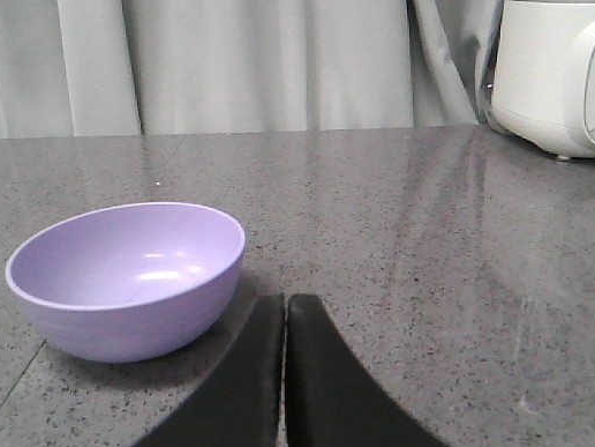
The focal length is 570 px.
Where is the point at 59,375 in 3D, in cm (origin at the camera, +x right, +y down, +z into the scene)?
(-13.2, 8.4, 32.3)

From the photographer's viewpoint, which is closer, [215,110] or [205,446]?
[205,446]

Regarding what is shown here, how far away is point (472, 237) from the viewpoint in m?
0.469

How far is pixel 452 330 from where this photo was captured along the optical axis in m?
0.352

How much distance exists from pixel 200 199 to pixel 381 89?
0.337m

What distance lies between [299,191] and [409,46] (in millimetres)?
313

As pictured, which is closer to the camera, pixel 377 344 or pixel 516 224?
pixel 377 344

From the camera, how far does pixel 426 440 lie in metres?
0.071

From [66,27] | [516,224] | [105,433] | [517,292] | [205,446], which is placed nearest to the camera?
[205,446]

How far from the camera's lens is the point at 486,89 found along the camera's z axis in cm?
77.9

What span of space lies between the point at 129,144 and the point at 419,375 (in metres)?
0.548

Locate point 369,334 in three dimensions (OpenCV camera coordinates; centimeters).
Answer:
(4.3, 6.7, 35.1)

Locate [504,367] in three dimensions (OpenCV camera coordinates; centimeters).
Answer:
(11.2, 7.8, 32.0)

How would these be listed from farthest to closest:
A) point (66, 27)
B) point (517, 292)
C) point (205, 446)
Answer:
point (66, 27)
point (517, 292)
point (205, 446)

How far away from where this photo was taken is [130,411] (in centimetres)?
29.6

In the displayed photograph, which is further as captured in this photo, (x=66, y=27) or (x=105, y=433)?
(x=66, y=27)

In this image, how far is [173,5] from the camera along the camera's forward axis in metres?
0.746

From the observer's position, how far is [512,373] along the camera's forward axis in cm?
31.6

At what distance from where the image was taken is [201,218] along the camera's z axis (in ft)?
1.264

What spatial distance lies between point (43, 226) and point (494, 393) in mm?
399

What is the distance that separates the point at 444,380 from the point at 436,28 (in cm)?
55.7

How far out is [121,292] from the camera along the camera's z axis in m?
0.377

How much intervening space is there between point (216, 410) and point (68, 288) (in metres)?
0.315
